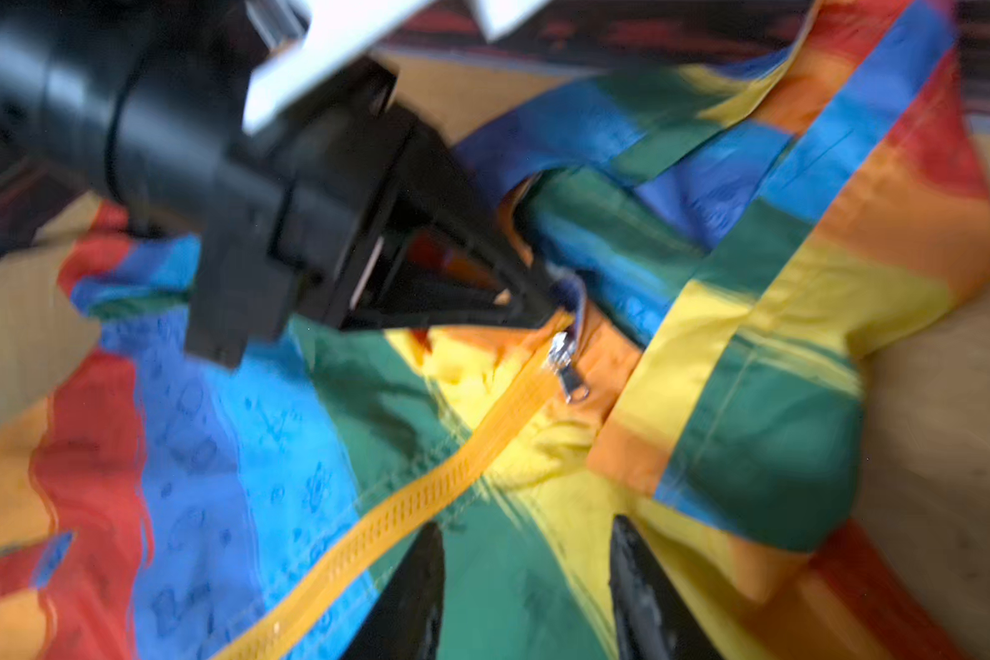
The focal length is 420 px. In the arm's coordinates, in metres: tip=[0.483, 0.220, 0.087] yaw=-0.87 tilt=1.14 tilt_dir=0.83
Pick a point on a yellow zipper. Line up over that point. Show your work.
Yellow zipper: at (414, 505)
Spot straight below the gripper: (557, 580)
Offset right in the picture ≈ -0.059 m
Offset up in the picture ≈ 0.026 m
Picture right, in the arm's axes = (cos(yaw), sin(yaw)) = (cos(-0.87), sin(-0.87)) = (0.645, -0.764)
Picture up, in the arm's axes = (-sin(yaw), cos(yaw)) = (0.764, 0.645)
Move = offset right · picture right + offset up · picture up = -0.059 · (0.645, -0.764) + 0.026 · (0.764, 0.645) = (-0.018, 0.062) m
New position = tip + move = (0.483, 0.220) + (-0.018, 0.062) = (0.465, 0.282) m
Length of the move = √((-0.018)² + 0.062²) = 0.065 m
Lined up before the move (within 0.02 m)? 0.065 ≥ 0.02, so no
